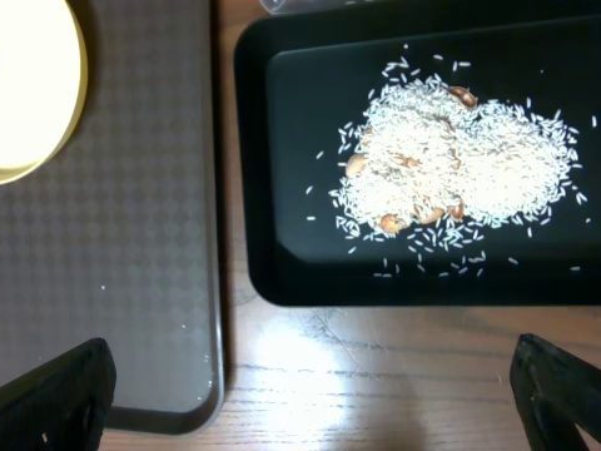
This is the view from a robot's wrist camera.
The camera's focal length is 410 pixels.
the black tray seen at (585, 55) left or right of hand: right
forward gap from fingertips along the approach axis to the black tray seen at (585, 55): 20.6 cm
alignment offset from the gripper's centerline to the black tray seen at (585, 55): 17.7 cm to the right, 6.2 cm up
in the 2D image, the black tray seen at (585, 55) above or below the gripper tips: above
